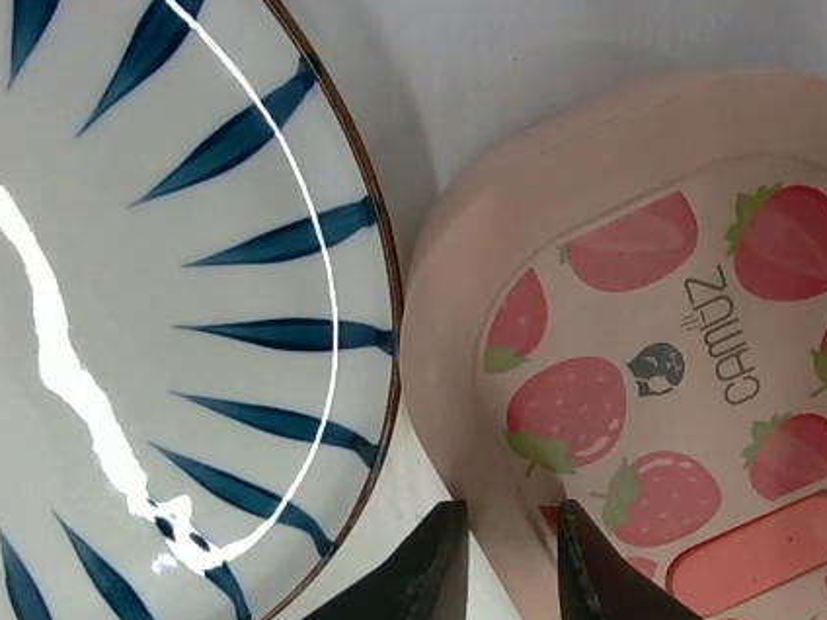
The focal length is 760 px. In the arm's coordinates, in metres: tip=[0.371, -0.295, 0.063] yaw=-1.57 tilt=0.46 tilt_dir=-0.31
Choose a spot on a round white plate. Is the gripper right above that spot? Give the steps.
Round white plate: pixel (135, 277)
Where the gripper would land: (508, 518)
Error right in the image ~ -0.074 m
Error up in the image ~ 0.041 m
Image right, in the arm's axes = (cos(yaw), sin(yaw)) = (cos(-1.57), sin(-1.57)) = (0.001, -1.000)
Image up, in the arm's axes = (-sin(yaw), cos(yaw)) = (1.000, 0.001)
Move = error right * image right + error up * image up = -0.074 * (0.001, -1.000) + 0.041 * (1.000, 0.001) = (0.041, 0.074) m
New position = tip + move = (0.371, -0.295) + (0.041, 0.074) = (0.412, -0.221) m
Distance to move = sqrt(0.041**2 + 0.074**2) = 0.085 m
Lined up (within 0.02 m)? 0.085 >= 0.02, so no
